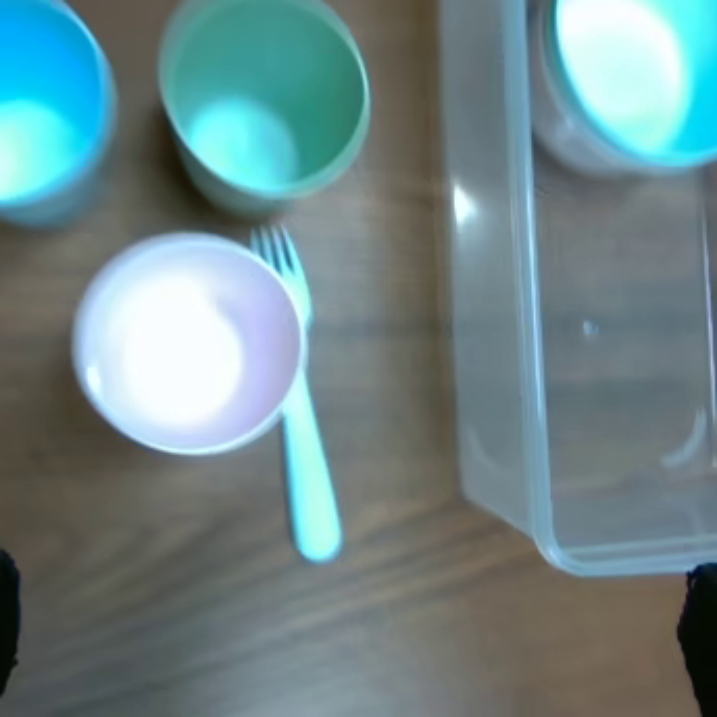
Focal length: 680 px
Operator: Would the green cup at <263, 78> survive a crop that discards everything to the right of the gripper?
Robot: Yes.
Operator: To tow the pink cup at <190, 344> closer to the centre of the photo, which side of it should the rope be tied to, left or right?
Robot: Right.
Operator: To find the pink cup at <190, 344> in a copy of this photo rotated 180 degrees, should you look on the right or left?
Robot: Right.
